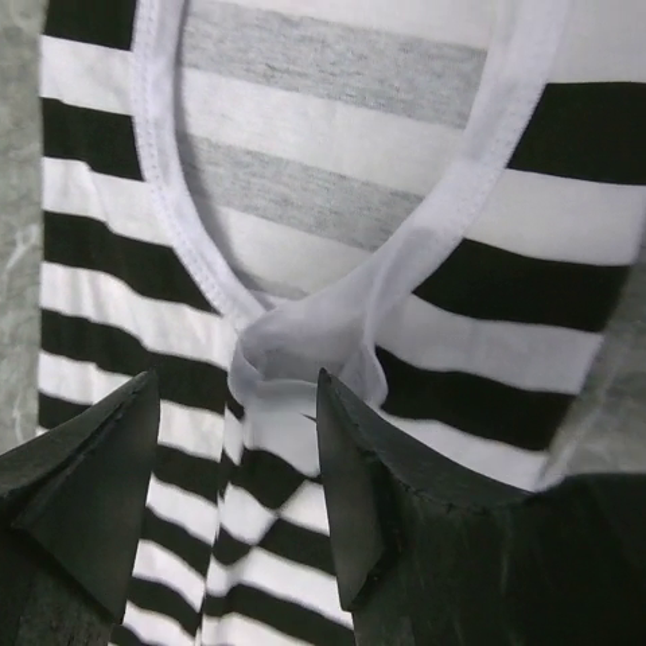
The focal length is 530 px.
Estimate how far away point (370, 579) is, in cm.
7.9
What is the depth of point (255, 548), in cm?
20.9
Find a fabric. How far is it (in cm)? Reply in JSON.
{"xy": [463, 323], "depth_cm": 15.5}
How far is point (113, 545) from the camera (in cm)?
10.4
